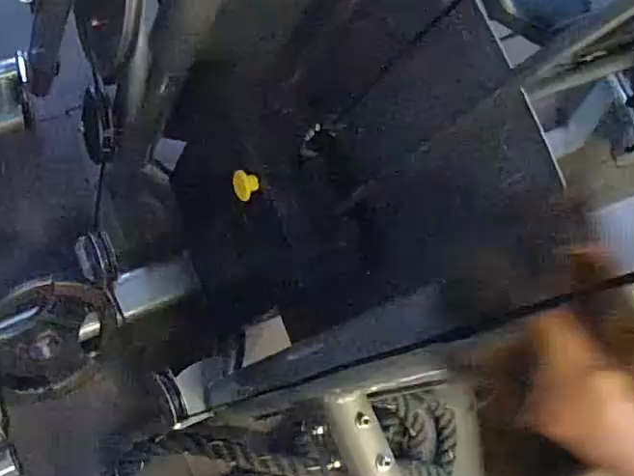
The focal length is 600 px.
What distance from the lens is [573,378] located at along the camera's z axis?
31.7cm

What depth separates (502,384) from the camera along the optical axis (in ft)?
1.140

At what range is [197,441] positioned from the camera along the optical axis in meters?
1.168

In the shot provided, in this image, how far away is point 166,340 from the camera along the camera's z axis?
118.8 cm

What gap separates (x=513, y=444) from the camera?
1.319 ft

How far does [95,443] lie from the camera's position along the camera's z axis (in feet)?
3.715
